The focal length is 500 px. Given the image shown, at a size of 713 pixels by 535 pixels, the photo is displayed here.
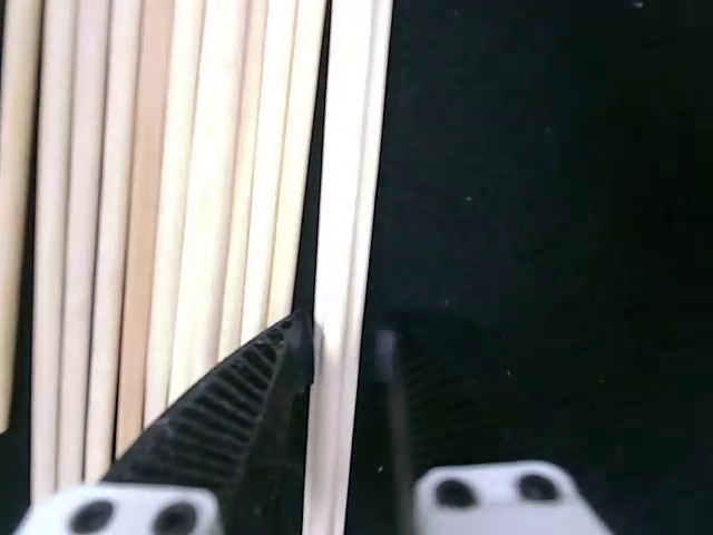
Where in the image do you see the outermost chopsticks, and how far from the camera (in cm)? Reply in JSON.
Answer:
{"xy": [353, 168], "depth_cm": 10.9}

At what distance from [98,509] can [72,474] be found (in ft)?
0.23

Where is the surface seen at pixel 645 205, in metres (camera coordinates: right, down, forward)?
(0.068, -0.013, 0.118)

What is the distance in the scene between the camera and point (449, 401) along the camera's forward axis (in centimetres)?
9.7

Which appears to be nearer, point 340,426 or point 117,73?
point 117,73

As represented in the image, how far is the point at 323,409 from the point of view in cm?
12.7

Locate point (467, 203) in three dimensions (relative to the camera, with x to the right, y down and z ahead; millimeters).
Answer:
(27, -13, 116)

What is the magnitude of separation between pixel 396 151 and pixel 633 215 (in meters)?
0.06

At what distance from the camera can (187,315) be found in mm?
119

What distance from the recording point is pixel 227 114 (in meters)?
0.11

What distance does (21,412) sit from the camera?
12.8 centimetres

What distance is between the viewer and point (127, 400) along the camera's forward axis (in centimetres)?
12.6

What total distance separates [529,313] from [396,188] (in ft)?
0.15

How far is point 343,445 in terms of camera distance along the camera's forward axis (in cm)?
13.0

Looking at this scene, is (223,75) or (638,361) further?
(638,361)

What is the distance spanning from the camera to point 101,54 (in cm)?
10.4

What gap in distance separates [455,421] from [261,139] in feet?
0.23
